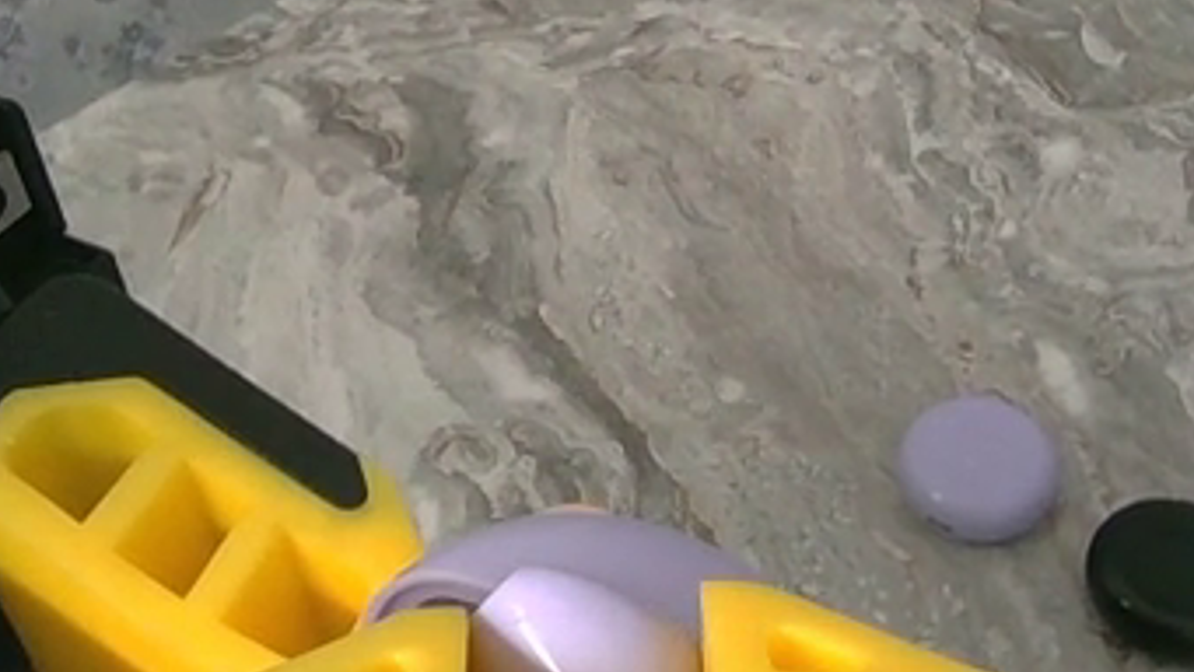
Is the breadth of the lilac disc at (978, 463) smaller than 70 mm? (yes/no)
yes

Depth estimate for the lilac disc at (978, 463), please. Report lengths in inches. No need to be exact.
17 in

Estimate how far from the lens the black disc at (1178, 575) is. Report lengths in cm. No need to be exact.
39 cm

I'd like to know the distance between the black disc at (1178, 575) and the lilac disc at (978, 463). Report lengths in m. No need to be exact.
0.07 m

